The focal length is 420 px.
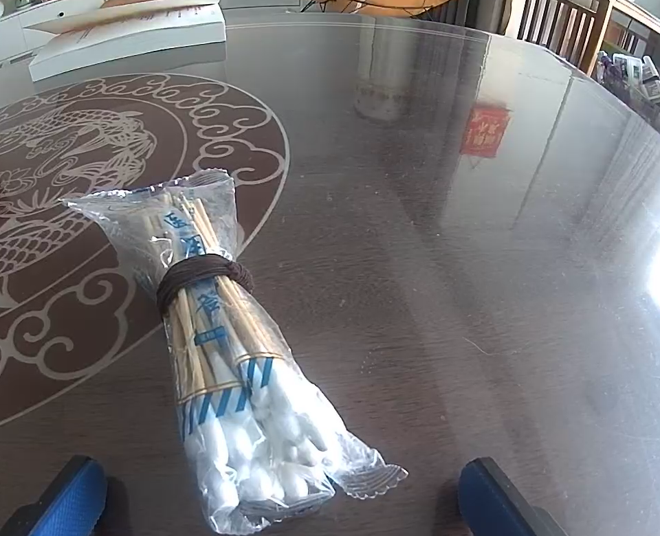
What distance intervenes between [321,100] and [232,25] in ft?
0.828

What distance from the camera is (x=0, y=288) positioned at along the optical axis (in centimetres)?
14.3

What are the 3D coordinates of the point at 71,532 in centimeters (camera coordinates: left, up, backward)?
(6.1, -6.1, -7.1)

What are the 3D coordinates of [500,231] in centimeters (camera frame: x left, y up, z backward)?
(-8.1, 1.9, -19.2)

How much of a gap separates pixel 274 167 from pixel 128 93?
0.166 metres

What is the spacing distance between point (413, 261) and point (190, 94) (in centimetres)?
20.8

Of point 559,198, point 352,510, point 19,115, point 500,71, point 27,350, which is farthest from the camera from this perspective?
point 500,71

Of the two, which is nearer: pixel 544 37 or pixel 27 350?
pixel 27 350

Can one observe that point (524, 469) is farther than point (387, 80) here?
No

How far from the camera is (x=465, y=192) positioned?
0.696 feet

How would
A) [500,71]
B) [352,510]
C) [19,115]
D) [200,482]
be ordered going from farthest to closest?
[500,71] > [19,115] > [352,510] > [200,482]

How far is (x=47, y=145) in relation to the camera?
22.9cm

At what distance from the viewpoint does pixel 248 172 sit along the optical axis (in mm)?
205

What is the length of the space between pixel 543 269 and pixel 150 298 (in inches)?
6.61

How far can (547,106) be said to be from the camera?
0.339 m

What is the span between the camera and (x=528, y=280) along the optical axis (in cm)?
17.2

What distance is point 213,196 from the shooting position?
0.519ft

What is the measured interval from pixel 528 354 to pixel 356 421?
0.237 feet

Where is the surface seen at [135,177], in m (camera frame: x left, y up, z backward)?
(0.098, 0.050, -0.199)

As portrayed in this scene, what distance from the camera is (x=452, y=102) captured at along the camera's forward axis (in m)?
0.299

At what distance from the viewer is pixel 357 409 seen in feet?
0.405

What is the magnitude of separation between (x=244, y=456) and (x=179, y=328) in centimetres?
4.0
